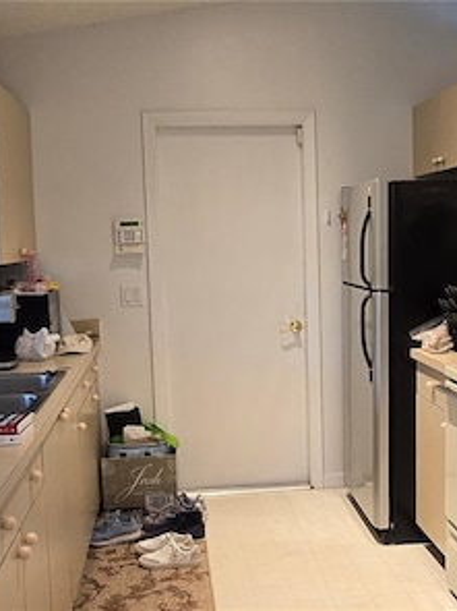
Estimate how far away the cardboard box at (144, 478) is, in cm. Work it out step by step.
Edges: (100, 482), (177, 482)
Actual size ≈ 37.5 cm
Apparent size = 177 - 100 = 77 px
Focal length ≈ 790 px
Depth = focal length · actual size / apparent size = 790 · 37.5 / 77 = 384.7 cm
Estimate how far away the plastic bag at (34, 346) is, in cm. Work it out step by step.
Edges: (15, 345), (57, 345)
Actual size ≈ 17.6 cm
Apparent size = 57 - 15 = 42 px
Depth = focal length · actual size / apparent size = 790 · 17.6 / 42 = 331.0 cm
